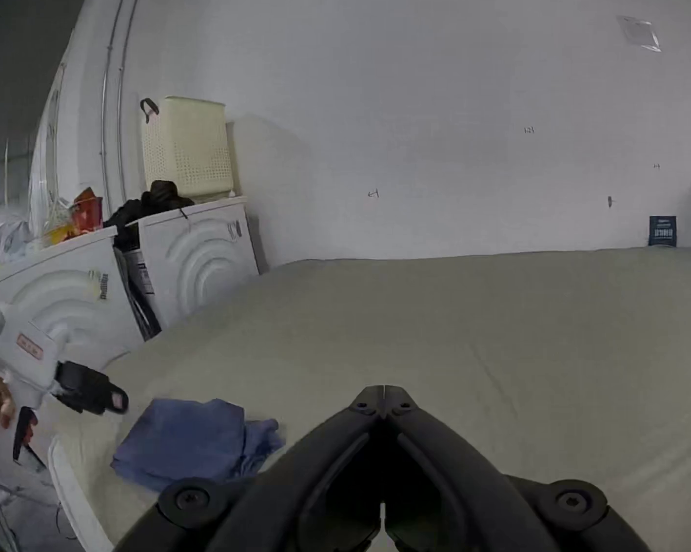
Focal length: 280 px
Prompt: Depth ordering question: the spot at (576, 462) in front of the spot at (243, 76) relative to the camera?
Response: Yes

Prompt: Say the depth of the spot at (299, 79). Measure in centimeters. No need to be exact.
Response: It's 105 cm away.

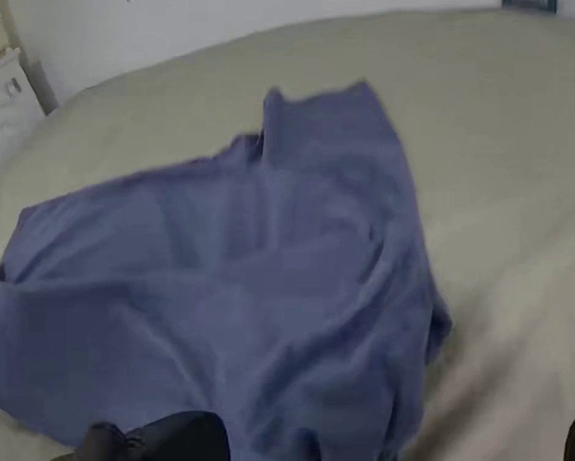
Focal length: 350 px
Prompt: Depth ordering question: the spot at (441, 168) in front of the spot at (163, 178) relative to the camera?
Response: Yes

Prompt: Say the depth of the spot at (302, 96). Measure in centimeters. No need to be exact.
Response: It's 48 cm away.

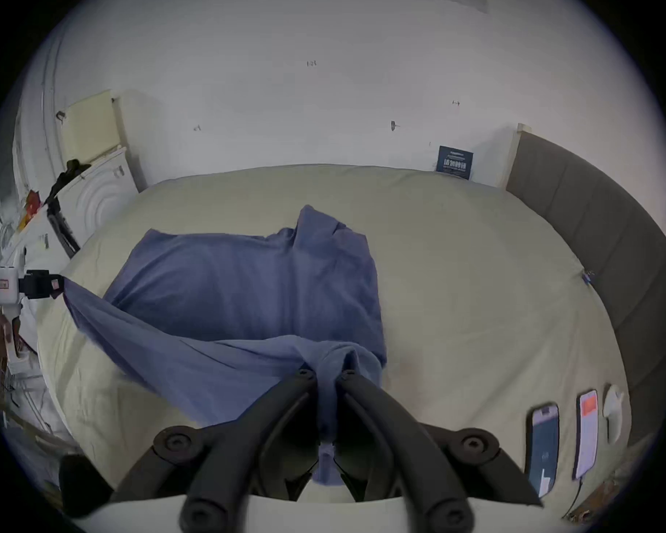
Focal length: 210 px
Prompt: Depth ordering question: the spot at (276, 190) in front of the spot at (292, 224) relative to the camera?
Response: No

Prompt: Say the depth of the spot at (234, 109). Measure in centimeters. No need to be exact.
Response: It's 72 cm away.

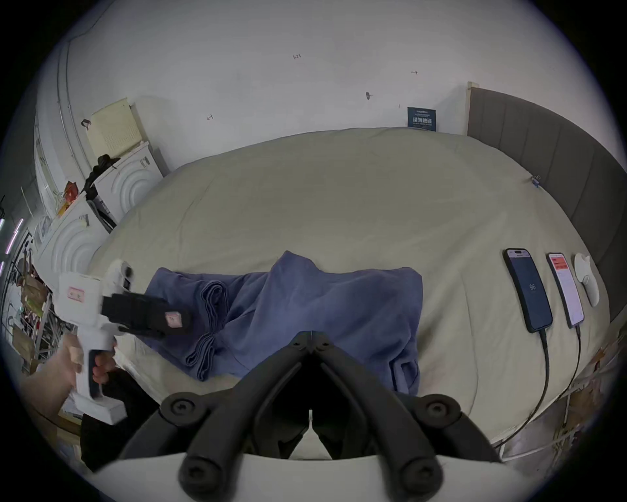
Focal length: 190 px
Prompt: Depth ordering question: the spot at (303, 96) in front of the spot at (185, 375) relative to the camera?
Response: No

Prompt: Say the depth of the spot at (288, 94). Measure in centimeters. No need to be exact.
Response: It's 78 cm away.

